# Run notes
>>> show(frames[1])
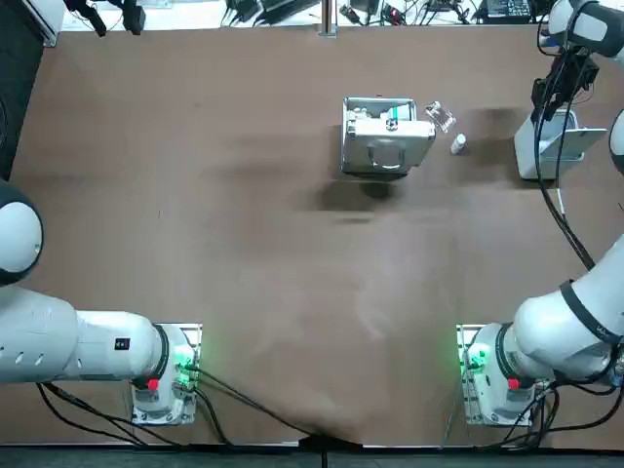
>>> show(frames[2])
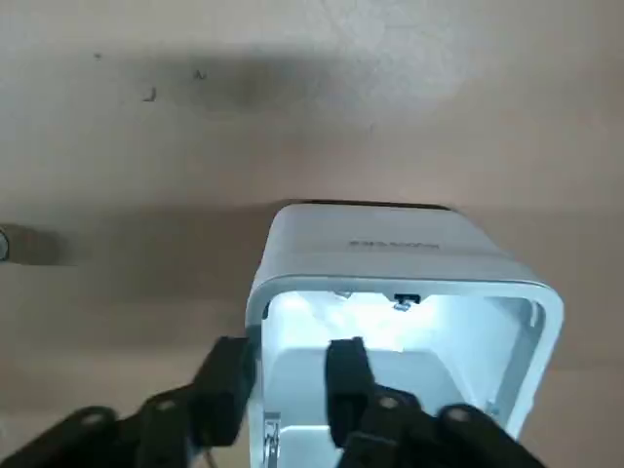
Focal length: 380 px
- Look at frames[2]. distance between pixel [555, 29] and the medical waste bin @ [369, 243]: 179 mm
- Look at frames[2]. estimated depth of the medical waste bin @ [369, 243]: 197 mm
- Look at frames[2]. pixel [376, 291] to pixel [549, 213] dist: 192 mm
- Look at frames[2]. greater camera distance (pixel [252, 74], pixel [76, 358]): pixel [76, 358]
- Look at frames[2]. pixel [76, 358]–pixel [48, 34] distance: 254 mm
